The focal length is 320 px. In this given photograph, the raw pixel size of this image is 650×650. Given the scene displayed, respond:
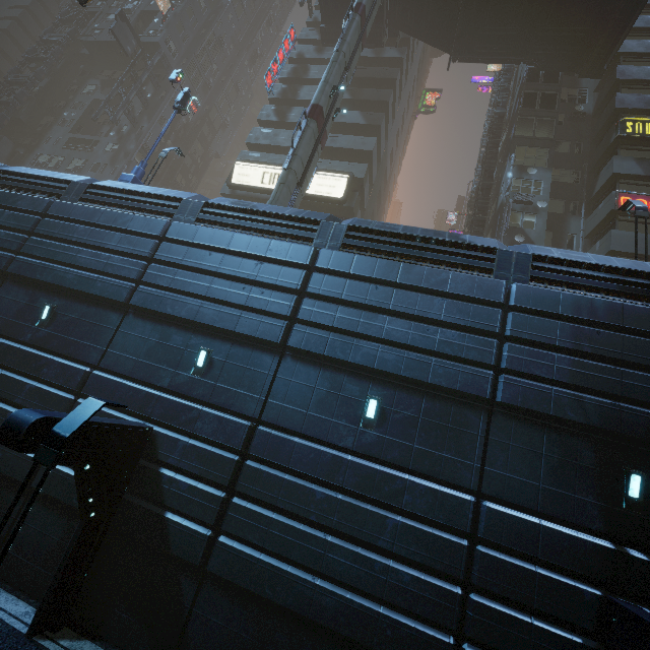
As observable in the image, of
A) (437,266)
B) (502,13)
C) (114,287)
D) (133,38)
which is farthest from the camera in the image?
(133,38)

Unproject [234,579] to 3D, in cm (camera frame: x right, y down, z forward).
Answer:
(-220, 616, 788)

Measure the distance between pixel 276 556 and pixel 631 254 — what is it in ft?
79.9

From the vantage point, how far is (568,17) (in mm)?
23141

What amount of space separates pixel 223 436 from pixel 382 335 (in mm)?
5342

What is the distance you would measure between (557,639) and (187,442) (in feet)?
31.4

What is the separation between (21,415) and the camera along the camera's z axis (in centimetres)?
630

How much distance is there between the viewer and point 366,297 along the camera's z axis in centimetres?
1002

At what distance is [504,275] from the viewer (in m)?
10.1

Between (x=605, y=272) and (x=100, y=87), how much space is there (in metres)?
57.0

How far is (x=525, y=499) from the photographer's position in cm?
776

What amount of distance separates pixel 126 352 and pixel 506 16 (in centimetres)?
3380

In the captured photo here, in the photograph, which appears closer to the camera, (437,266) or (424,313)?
(424,313)

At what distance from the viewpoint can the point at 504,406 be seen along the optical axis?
846cm

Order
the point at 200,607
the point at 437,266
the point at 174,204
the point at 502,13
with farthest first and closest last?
the point at 502,13 > the point at 174,204 > the point at 437,266 > the point at 200,607

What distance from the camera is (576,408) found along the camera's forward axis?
26.5 feet

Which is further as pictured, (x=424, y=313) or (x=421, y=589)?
(x=424, y=313)

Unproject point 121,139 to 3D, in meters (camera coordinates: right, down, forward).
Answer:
(-23.38, -21.28, 37.31)

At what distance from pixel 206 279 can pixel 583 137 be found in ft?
105

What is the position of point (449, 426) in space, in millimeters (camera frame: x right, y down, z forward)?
(3281, 2665, 8570)

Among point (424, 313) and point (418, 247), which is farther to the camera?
point (418, 247)

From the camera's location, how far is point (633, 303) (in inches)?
363

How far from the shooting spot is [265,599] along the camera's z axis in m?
7.69
